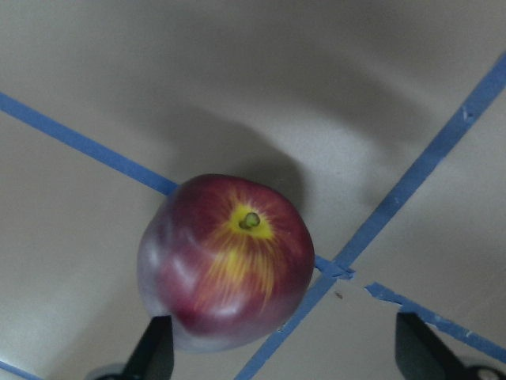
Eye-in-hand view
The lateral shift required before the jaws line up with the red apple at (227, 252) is 0.02 m to the left.
